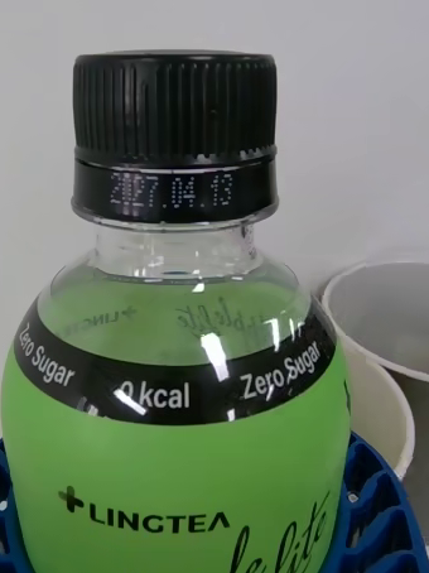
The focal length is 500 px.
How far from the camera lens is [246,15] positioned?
35.7 cm

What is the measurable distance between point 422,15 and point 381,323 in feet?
1.028

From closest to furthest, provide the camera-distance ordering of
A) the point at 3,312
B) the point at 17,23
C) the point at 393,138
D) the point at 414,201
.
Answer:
the point at 17,23 < the point at 3,312 < the point at 393,138 < the point at 414,201

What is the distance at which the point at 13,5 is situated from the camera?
0.881ft

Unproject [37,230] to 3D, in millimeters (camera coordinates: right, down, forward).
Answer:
(-122, -39, 332)

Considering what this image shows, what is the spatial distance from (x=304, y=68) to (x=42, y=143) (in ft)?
0.743

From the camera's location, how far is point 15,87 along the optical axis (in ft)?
0.940

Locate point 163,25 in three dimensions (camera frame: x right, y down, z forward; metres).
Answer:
(-0.035, -0.177, 0.324)

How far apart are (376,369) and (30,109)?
0.319 metres

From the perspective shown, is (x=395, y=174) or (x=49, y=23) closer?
(x=49, y=23)

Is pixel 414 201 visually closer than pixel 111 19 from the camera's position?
No

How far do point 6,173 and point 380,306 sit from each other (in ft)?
1.371

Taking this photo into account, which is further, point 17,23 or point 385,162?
point 385,162

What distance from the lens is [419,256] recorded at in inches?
23.27

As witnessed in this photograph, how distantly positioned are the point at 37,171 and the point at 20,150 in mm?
17

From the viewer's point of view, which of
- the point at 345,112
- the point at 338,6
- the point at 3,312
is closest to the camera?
the point at 3,312

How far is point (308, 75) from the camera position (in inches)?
16.12

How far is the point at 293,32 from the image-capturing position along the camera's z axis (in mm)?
385

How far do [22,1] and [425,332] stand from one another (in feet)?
1.704

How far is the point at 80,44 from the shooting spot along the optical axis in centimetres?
29.8

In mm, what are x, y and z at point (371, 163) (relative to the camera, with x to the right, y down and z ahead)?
(154, -122, 492)

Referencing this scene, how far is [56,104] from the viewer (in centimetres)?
30.4

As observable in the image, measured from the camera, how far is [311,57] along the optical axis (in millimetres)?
404
